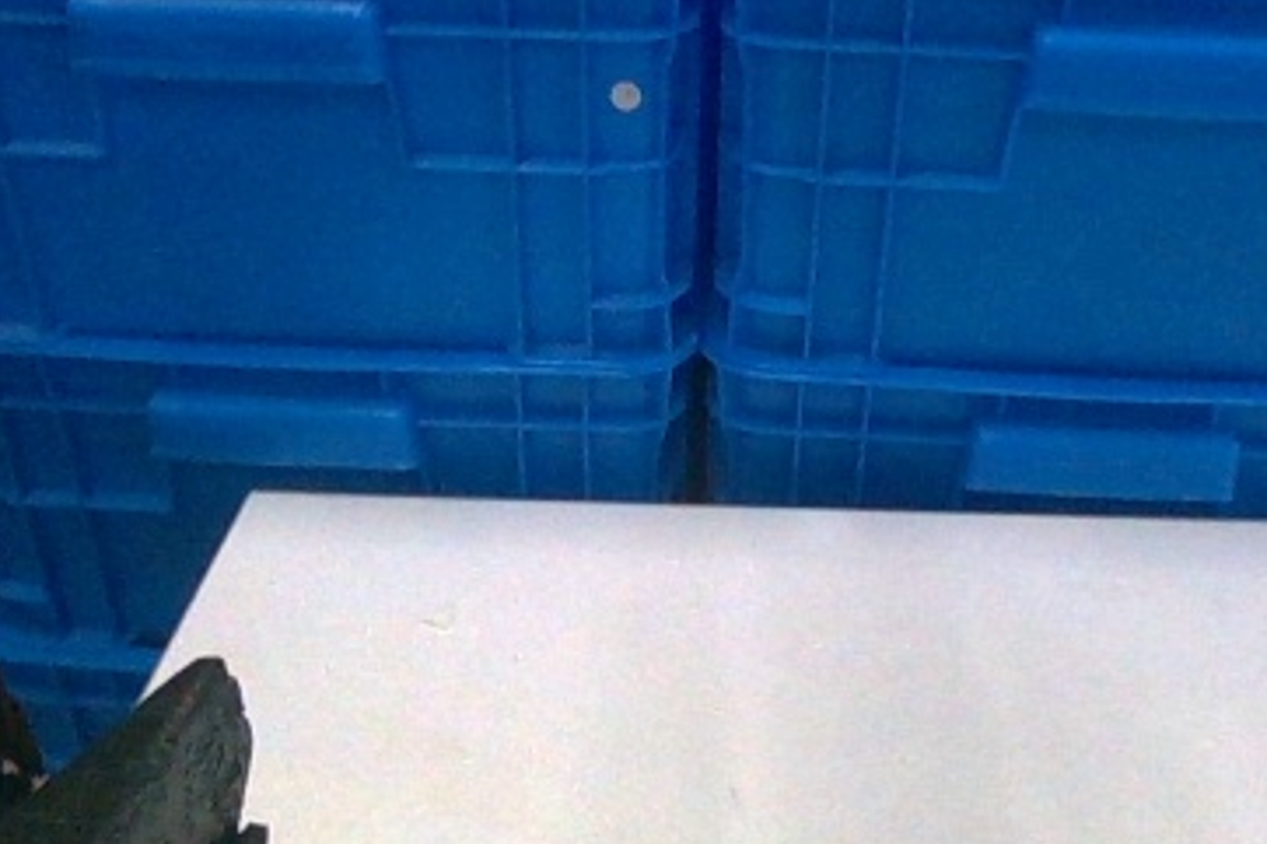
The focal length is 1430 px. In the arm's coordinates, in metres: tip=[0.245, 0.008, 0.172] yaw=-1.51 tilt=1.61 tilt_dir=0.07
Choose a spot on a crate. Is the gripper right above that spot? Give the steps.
Crate: pixel (260, 61)
Going straight down, the gripper lands: below the image
Error right in the image ≈ -0.159 m
Error up in the image ≈ 0.389 m
Image right, in the arm's axes = (cos(yaw), sin(yaw)) = (cos(-1.51), sin(-1.51)) = (0.061, -0.998)
Image up, in the arm's axes = (-sin(yaw), cos(yaw)) = (0.998, 0.061)
Move = error right × image right + error up × image up = -0.159 × (0.061, -0.998) + 0.389 × (0.998, 0.061) = (0.379, 0.182) m
Goal = tip + move = (0.245, 0.008) + (0.379, 0.182) = (0.624, 0.190) m
Distance to move = √(0.379² + 0.182²) = 0.420 m
Lined up (within 0.02 m)? 0.420 ≥ 0.02, so no
